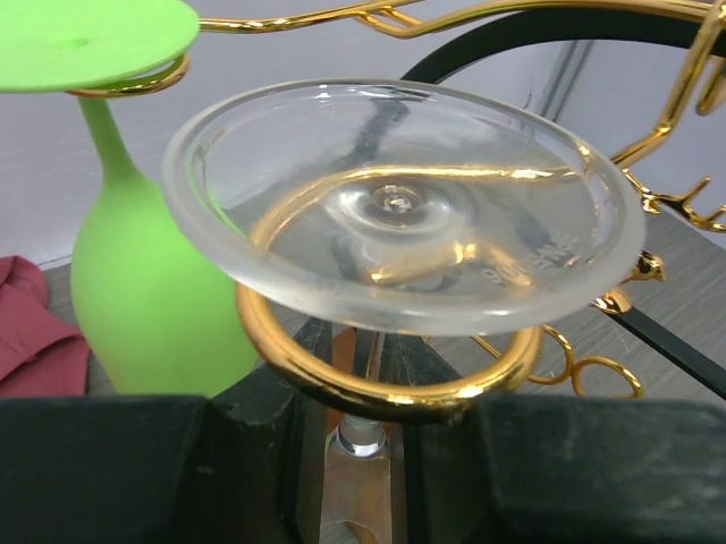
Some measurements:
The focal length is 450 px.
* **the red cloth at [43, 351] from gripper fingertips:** 0.284 m
